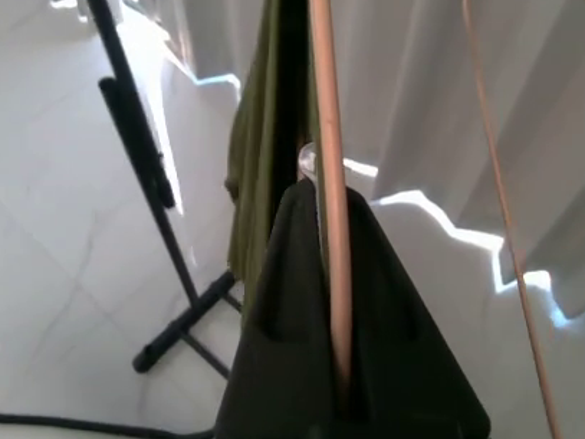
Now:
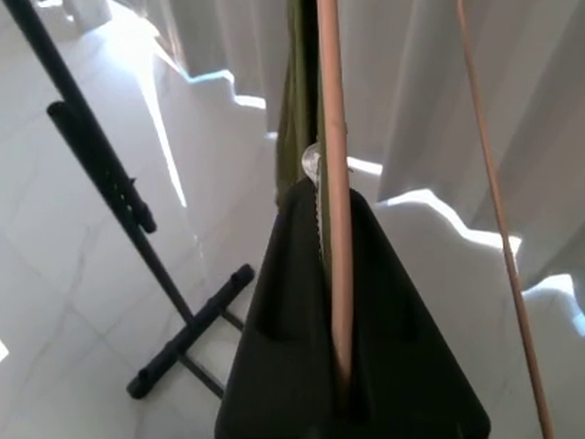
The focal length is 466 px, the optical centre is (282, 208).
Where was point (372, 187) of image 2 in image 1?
[368, 189]
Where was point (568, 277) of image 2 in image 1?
[545, 273]
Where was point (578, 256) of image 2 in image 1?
[553, 253]
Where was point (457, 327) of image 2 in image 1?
[443, 317]
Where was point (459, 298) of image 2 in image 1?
[445, 291]
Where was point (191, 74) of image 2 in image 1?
[199, 76]
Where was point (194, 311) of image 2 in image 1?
[199, 292]
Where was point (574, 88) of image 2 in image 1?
[552, 96]
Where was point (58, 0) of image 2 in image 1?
[72, 1]
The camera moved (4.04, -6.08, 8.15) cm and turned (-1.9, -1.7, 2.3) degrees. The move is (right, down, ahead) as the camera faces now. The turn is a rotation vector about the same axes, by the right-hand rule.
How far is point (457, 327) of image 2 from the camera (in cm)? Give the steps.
Same point in image 1: (443, 317)
Lens distortion: small
Without the rotation = (443, 317) rotated by (1.9, 1.7, -2.3) degrees = (461, 295)
Shift in y = 295 - 327 = -32 px
Pixels from centre = 295 - 208 = 87 px
Depth = (focal length * move down - pixels from centre * move ahead) / shift = (466 * (-6.08) - 87 * 8.15) / (-32) = (-2833.28 - 709.05) / (-32) = -3542.33 / (-32) = 110.7 cm
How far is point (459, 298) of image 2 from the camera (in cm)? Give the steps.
Same point in image 1: (445, 291)
Lens distortion: small
Without the rotation = (445, 291) rotated by (1.9, 1.7, -2.3) degrees = (463, 269)
Shift in y = 269 - 298 = -29 px
Pixels from centre = 269 - 208 = 61 px
Depth = (focal length * move down - pixels from centre * move ahead) / shift = (466 * (-6.08) - 61 * 8.15) / (-29) = (-2833.28 - 497.15) / (-29) = -3330.43 / (-29) = 114.8 cm
